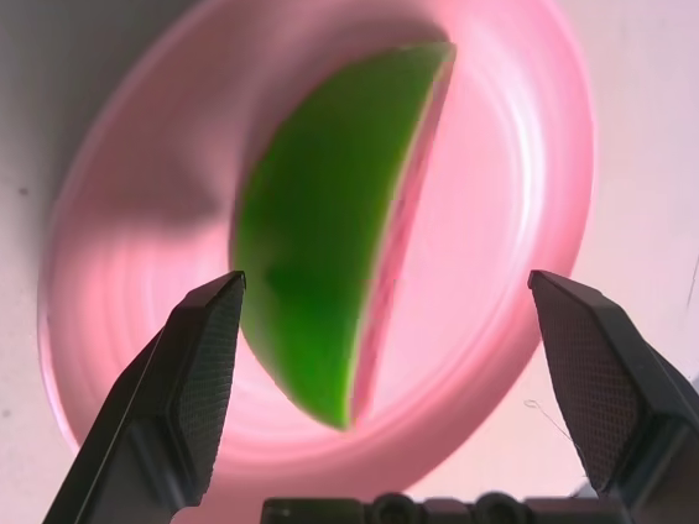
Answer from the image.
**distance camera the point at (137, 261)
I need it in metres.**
0.132 m

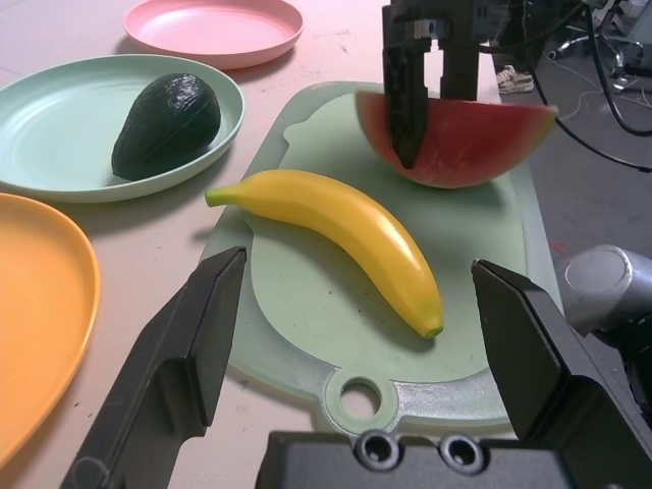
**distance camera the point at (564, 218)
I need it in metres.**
1.521 m

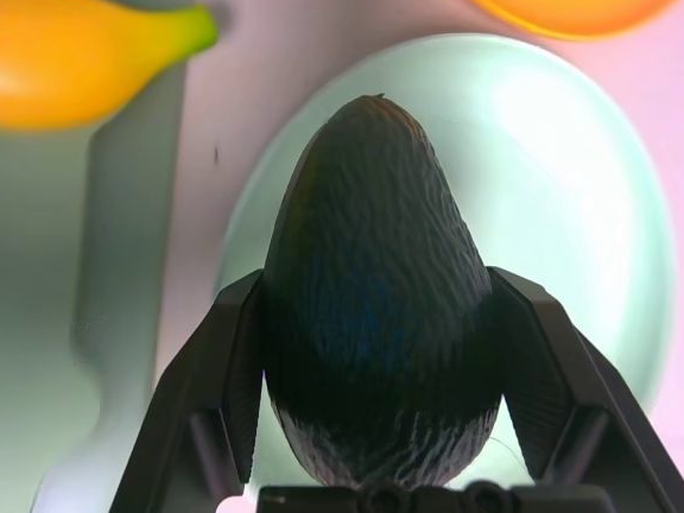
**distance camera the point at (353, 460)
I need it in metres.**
0.098 m

